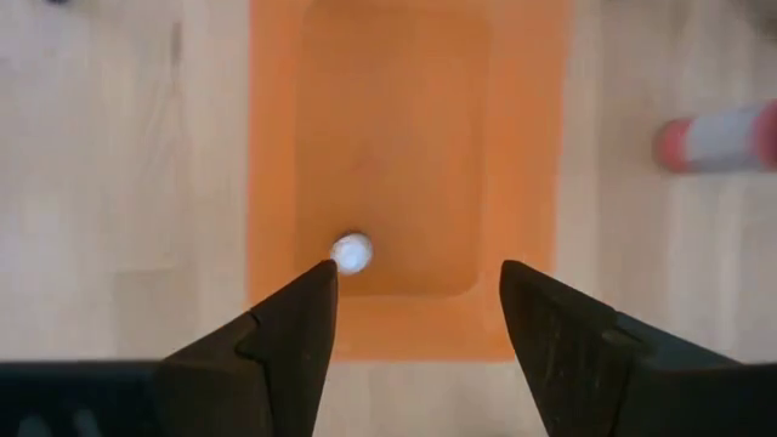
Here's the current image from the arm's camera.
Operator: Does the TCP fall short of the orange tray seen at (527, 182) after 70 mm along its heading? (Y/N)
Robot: Y
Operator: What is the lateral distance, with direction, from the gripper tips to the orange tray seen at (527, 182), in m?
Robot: It's 0.070 m to the right.
